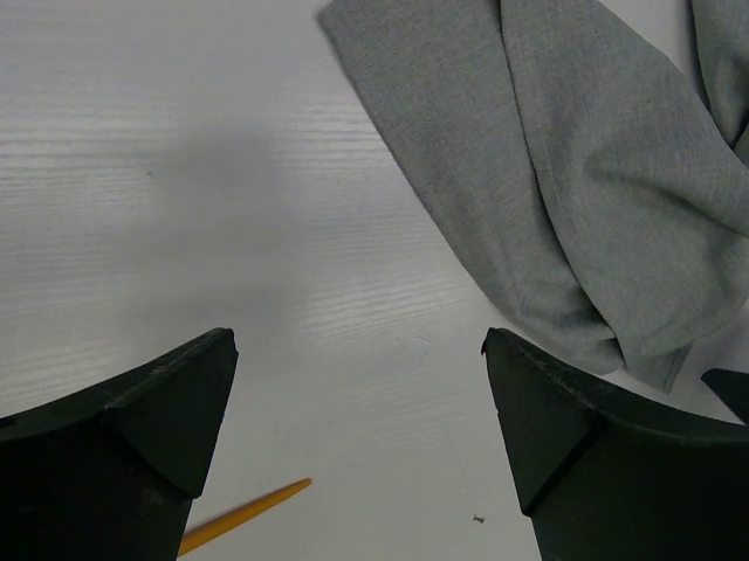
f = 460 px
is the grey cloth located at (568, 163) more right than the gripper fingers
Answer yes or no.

Yes

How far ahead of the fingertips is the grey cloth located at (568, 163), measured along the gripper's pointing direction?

150 millimetres

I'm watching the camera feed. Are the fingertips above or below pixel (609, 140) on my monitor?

Below

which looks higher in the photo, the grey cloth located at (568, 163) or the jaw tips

The grey cloth located at (568, 163)

